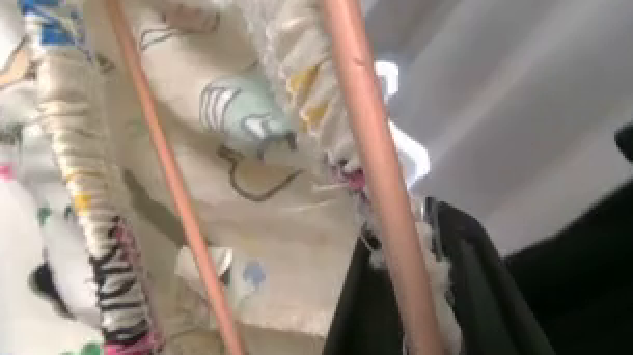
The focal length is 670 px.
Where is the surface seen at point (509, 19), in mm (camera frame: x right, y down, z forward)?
(307, -251, 1079)

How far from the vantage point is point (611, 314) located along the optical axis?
1.685 feet

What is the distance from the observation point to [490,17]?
3.643 feet

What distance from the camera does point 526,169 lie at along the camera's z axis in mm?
1133

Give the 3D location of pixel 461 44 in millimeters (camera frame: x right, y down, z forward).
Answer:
(252, -230, 1178)

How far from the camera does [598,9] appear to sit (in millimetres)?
940

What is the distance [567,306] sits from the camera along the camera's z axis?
0.565 m

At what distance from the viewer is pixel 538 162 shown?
1106 millimetres

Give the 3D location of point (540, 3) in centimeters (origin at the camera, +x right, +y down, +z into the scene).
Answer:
(33.8, -26.3, 101.9)

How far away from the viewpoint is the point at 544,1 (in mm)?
1016

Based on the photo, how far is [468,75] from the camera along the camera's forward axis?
118.8 cm

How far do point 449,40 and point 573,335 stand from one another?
76.2 cm

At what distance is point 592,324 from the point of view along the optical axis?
0.526m
